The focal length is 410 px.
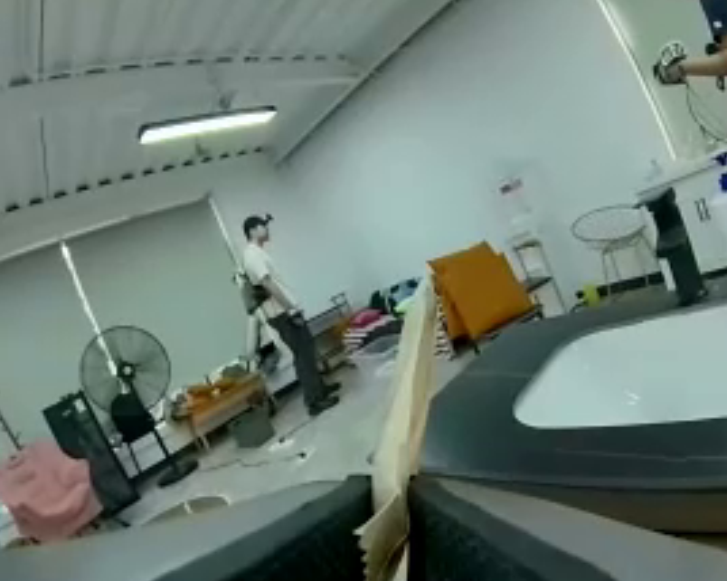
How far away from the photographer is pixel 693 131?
83.61 inches

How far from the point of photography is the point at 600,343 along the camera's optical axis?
64.3cm

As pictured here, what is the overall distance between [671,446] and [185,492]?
3.497 m

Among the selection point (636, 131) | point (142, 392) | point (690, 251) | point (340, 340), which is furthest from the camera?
point (340, 340)

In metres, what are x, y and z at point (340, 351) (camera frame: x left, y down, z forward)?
(0.281, 0.742, 4.911)

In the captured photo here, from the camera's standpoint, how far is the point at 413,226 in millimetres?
4081

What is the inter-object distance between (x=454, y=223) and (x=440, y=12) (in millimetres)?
1914

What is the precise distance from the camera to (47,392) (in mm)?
3511

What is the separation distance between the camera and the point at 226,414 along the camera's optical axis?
3949mm

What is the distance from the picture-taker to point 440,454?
565 millimetres

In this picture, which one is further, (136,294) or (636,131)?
(136,294)

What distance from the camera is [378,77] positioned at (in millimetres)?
3755

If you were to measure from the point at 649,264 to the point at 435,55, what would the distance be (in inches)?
98.43

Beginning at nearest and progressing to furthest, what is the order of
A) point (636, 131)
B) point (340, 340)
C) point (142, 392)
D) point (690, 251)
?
1. point (690, 251)
2. point (636, 131)
3. point (142, 392)
4. point (340, 340)

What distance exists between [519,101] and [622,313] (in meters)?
2.800

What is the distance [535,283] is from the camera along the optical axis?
101.14 inches

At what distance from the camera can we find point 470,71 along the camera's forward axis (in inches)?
121.51

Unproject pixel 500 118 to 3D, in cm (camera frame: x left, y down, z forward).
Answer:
(-110.9, -140.8, 305.1)

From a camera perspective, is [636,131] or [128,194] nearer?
[636,131]

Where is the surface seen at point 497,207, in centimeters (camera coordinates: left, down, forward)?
(-115.6, -71.3, 335.2)

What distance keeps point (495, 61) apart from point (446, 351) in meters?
2.467

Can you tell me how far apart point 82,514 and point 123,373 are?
1385mm

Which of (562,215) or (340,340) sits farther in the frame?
(340,340)
